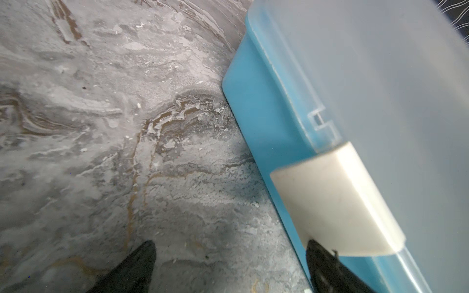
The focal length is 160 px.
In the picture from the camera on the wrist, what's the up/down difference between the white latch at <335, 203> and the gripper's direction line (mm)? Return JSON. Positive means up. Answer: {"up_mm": 26}
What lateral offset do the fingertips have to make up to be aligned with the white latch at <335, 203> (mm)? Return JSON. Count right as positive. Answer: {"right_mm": 50}
